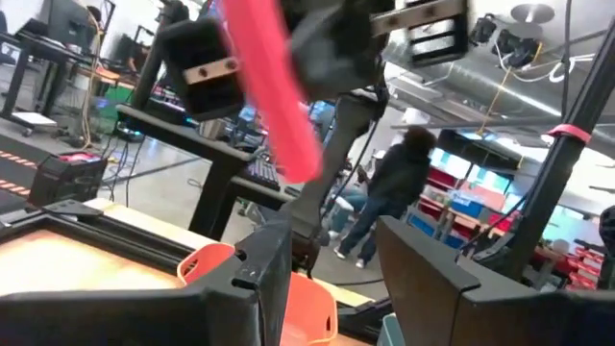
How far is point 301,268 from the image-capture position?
20.04 inches

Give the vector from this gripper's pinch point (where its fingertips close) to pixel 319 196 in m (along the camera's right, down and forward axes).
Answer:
(0.005, 0.015, 0.409)

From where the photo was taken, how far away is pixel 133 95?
1.048 m

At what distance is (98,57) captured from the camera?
3.607 metres

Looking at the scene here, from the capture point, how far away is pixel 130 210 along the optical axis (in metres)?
0.640

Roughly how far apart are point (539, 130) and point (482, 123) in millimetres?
734

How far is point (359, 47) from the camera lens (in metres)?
0.168

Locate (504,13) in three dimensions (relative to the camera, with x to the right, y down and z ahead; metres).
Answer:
(2.031, -1.691, 3.208)

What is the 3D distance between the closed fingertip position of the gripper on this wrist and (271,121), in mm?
49

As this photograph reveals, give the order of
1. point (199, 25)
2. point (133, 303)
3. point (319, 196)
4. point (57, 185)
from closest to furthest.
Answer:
point (133, 303), point (199, 25), point (319, 196), point (57, 185)

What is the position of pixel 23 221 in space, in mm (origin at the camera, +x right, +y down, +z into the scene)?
(-397, 63, 426)

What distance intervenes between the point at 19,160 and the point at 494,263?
3419mm

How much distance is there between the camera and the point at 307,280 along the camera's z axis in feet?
1.550

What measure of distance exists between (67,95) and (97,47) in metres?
0.693

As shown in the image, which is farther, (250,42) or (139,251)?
(139,251)

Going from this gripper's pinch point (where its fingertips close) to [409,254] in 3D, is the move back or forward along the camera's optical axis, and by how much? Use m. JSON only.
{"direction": "back", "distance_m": 0.032}

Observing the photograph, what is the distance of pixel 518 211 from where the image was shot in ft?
1.746

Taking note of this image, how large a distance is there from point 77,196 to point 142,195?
797mm

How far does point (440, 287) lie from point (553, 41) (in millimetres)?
4391

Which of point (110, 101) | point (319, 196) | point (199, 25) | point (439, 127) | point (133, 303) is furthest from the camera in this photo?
point (439, 127)

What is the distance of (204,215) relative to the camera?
1.074 m

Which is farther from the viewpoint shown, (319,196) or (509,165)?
(509,165)

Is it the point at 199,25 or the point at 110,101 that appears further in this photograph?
the point at 110,101

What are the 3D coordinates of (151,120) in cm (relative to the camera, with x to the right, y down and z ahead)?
(-52.1, -18.2, 101.5)

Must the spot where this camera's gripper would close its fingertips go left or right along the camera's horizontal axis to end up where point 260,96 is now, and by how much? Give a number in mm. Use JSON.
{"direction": "left", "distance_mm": 29}

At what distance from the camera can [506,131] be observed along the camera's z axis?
4.662m

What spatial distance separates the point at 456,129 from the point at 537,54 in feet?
5.297
